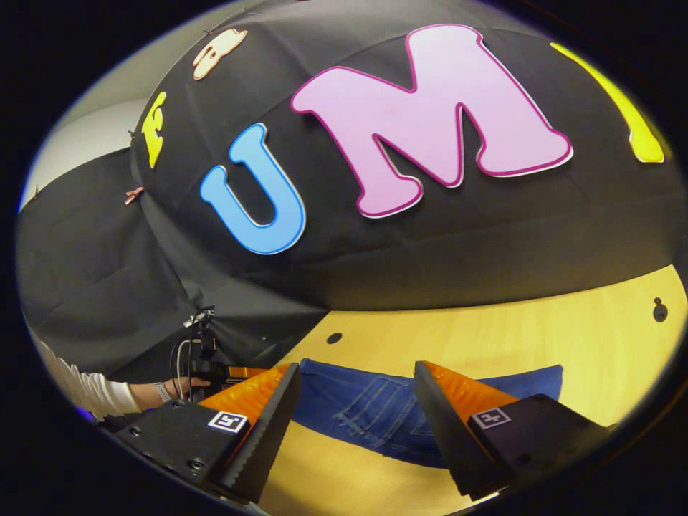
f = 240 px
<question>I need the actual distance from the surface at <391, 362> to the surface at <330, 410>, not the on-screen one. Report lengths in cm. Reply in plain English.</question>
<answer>~17.3 centimeters</answer>
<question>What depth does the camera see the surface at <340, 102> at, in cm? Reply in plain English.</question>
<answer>Depth: 27.9 centimeters.</answer>
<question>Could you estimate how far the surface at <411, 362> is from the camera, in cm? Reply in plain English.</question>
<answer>Looks like 40.1 centimeters.</answer>
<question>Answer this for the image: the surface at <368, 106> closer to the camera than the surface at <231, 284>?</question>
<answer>yes</answer>
